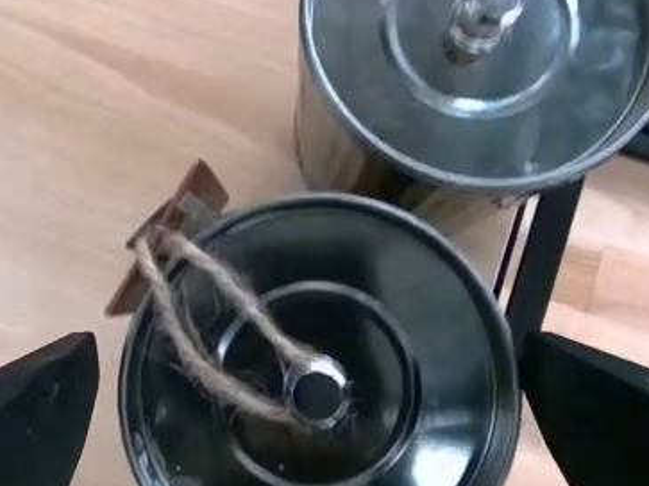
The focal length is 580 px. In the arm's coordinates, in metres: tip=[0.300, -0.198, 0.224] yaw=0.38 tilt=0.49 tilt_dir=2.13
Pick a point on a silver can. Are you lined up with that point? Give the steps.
Silver can: at (480, 84)
Spot straight below the gripper: (323, 342)
Gap right in the image ≈ 0.031 m
Gap up in the image ≈ 0.054 m
Image right, in the arm's axes = (cos(yaw), sin(yaw)) = (cos(0.38), sin(0.38)) = (0.929, 0.371)
Image up, in the arm's axes = (-sin(yaw), cos(yaw)) = (-0.371, 0.929)
Move = gap right · image right + gap up · image up = 0.031 · (0.929, 0.371) + 0.054 · (-0.371, 0.929) = (0.009, 0.062) m
Target = tip + move = (0.300, -0.198) + (0.009, 0.062) = (0.309, -0.136) m
Length of the move = √(0.009² + 0.062²) = 0.063 m
Lined up (within 0.02 m)? 0.063 ≥ 0.02, so no
